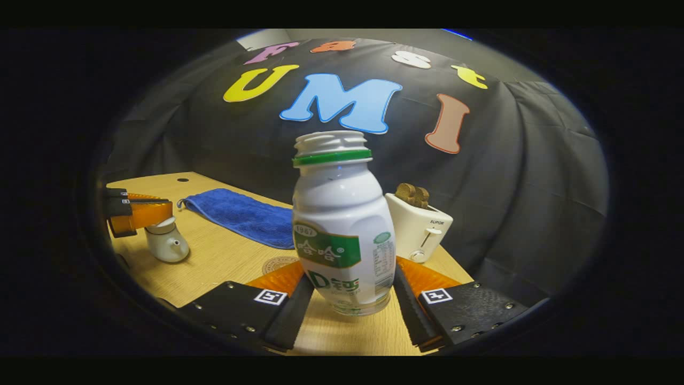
Input: Please tell me the depth of the spot at column 278, row 182 as seen from the camera.
A. 251 millimeters
B. 509 millimeters
C. 1032 millimeters
Output: B
Input: distance camera the spot at column 355, row 251
A. 143 millimeters
B. 43 millimeters
C. 262 millimeters
D. 78 millimeters
Output: D
Input: the spot at column 219, row 277 or the spot at column 337, row 227 nearer to camera
A. the spot at column 337, row 227
B. the spot at column 219, row 277
Output: A
Input: Depth estimate for the spot at column 416, row 276, please.
A. 46 millimeters
B. 97 millimeters
Output: B
Input: How far is the spot at column 219, row 277 located from the spot at column 355, row 251?
A. 192 millimeters
B. 115 millimeters
Output: A
Input: The spot at column 421, row 230 vs the spot at column 455, row 173: is the first one nearer the camera?
A. Yes
B. No
Output: A
